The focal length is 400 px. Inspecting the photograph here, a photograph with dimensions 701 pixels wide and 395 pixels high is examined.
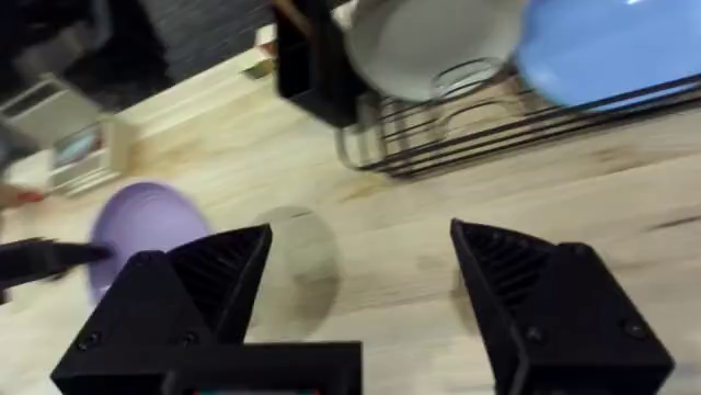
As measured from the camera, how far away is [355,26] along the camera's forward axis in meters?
0.41

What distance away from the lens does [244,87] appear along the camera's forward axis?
0.66 m

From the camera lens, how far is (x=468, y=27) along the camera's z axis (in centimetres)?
41.9

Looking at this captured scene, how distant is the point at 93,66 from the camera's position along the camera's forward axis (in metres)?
1.33

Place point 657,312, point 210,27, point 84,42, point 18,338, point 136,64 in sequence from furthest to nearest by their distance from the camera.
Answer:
point 210,27 > point 136,64 > point 84,42 > point 18,338 > point 657,312

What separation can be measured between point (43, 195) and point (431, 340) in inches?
34.52

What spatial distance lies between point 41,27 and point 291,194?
1.35 metres

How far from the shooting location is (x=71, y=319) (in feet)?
2.33

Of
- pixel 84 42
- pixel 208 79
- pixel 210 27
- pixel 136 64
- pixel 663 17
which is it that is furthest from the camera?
pixel 210 27

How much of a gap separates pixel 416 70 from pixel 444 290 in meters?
0.25

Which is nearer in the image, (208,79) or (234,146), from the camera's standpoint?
(234,146)

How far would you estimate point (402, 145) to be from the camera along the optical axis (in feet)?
1.65

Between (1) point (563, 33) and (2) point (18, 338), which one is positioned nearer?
(1) point (563, 33)

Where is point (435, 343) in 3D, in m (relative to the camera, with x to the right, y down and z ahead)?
(0.084, 0.160, 0.423)

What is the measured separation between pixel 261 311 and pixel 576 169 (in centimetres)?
41.4

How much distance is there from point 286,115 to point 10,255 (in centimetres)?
36.5

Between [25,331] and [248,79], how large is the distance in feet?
2.14

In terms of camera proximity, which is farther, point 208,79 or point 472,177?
point 208,79

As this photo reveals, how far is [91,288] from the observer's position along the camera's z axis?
16.19 inches

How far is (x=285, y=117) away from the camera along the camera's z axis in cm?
60.5

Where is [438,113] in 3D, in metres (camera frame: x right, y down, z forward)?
(0.102, -0.096, 0.491)

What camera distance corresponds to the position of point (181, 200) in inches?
14.73

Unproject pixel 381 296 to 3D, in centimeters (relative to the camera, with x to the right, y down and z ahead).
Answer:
(3.1, 12.1, 46.3)
